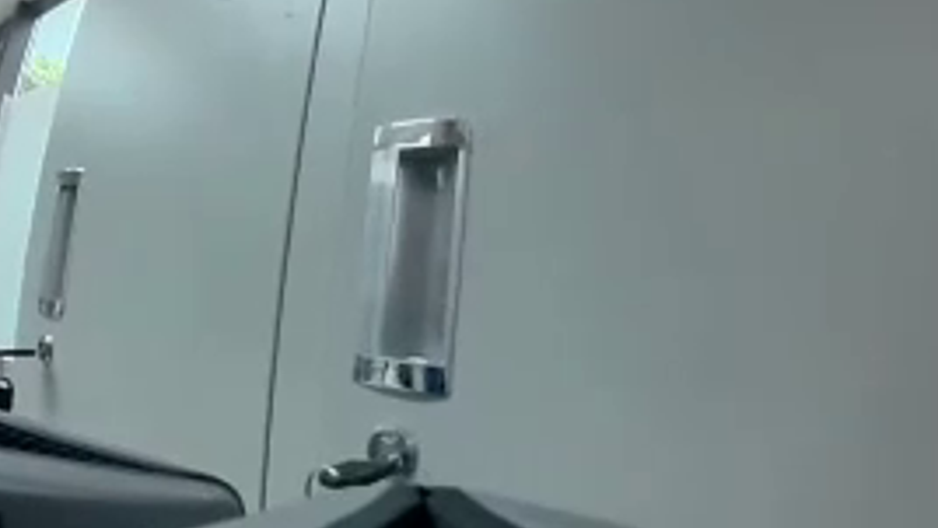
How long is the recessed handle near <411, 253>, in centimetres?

About 10.8 centimetres, I think.

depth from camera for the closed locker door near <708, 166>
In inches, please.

Depth: 6.4 inches.

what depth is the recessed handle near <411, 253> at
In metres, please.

The camera is 0.204 metres from the recessed handle near <411, 253>.

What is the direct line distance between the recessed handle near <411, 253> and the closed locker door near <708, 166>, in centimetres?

My estimate is 11.2 centimetres.

